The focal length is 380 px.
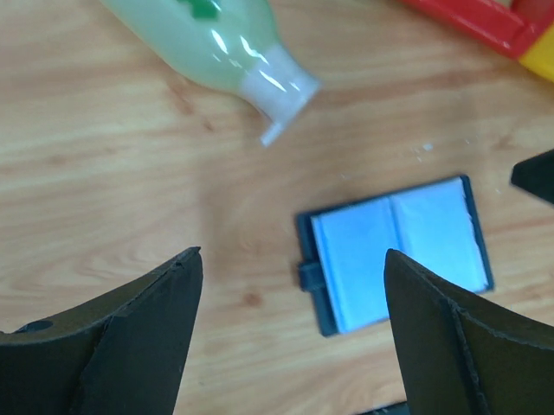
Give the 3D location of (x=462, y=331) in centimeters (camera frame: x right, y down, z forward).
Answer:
(4.0, 2.6, 7.7)

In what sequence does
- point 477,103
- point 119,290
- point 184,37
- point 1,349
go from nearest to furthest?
point 1,349
point 119,290
point 184,37
point 477,103

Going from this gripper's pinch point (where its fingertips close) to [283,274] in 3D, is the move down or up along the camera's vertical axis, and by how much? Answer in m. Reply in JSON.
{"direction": "down", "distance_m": 0.035}

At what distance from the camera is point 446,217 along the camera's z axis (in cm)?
31.1

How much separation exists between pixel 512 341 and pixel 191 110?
0.908 feet

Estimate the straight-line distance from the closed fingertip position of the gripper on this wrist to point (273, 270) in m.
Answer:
0.157

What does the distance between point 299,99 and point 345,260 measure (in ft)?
0.418

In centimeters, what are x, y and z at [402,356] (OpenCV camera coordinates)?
(4.1, 4.9, 12.0)

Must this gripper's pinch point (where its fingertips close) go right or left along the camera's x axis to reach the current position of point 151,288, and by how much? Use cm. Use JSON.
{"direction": "left", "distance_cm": 3.9}

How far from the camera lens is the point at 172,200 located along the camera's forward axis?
11.59 inches

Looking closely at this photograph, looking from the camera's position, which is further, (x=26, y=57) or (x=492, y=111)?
(x=492, y=111)

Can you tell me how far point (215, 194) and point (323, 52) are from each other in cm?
14.7

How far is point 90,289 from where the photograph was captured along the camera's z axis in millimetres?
287

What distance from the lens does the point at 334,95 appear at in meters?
0.310

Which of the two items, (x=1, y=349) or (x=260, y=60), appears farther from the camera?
(x=260, y=60)

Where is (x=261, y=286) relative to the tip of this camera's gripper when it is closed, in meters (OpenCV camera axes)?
(-0.018, 0.045, 0.152)

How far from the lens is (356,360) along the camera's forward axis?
310mm

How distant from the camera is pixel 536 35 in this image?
0.277m

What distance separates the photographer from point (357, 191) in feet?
1.021

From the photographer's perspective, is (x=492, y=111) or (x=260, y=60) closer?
(x=260, y=60)

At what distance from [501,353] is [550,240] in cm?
34.5

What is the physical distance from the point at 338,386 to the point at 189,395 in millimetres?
121

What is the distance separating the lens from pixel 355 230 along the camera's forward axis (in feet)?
0.973

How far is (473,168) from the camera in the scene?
323 millimetres

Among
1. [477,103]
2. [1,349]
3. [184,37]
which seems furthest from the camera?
[477,103]

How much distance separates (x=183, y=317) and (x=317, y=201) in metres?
0.199

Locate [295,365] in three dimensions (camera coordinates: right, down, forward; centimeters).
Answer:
(1.5, 12.9, 30.4)
